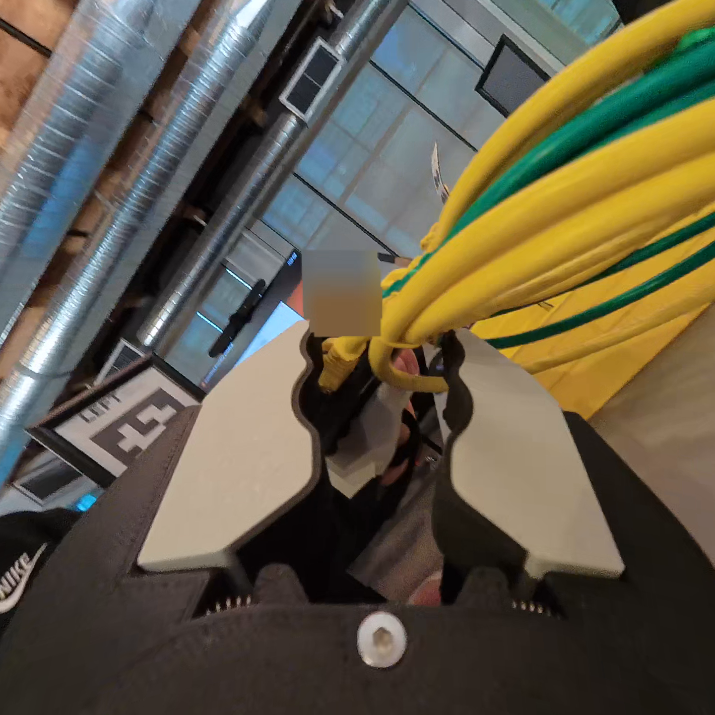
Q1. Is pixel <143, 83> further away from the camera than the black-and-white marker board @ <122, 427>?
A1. Yes

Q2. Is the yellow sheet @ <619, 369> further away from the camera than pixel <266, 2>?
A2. No

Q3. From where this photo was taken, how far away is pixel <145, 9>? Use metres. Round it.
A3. 2.24 metres

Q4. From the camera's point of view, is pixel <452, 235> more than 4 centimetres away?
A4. Yes

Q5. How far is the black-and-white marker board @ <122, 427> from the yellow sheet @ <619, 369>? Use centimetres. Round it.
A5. 75 centimetres

